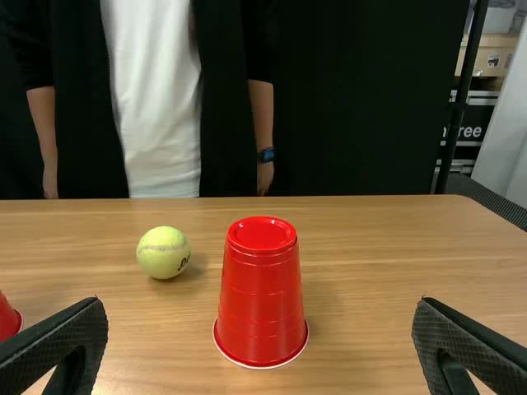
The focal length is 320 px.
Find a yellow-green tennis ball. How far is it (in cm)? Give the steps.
Position in the image: (163, 248)
Edges: (136, 252), (190, 252)
Apparent size = 190 - 136 = 54 px
Physical size ≈ 6.3 cm
Distance from the camera = focal length × physical size / apparent size = 320 × 6.3 / 54 = 37.3 cm
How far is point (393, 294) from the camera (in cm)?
37.8
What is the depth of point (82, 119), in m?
0.607
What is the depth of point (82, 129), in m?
0.614
